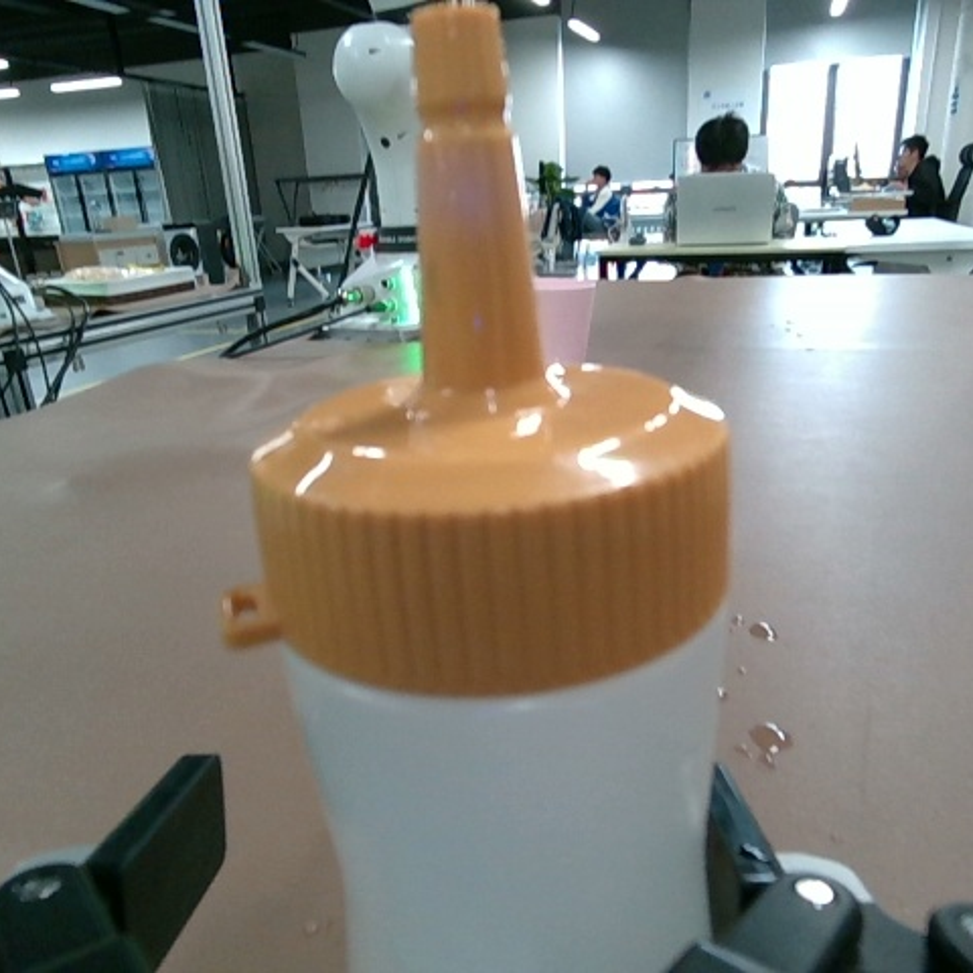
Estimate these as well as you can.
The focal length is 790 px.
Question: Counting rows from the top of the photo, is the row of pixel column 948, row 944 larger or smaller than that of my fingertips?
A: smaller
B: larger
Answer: B

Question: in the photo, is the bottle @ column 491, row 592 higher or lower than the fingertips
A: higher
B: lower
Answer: A

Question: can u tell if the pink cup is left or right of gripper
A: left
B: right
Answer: B

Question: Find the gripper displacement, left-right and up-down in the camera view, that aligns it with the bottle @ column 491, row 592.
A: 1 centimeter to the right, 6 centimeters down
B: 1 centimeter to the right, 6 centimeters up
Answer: B

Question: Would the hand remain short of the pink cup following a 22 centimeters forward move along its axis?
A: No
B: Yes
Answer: B

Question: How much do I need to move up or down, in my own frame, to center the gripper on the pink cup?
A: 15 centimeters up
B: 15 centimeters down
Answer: A

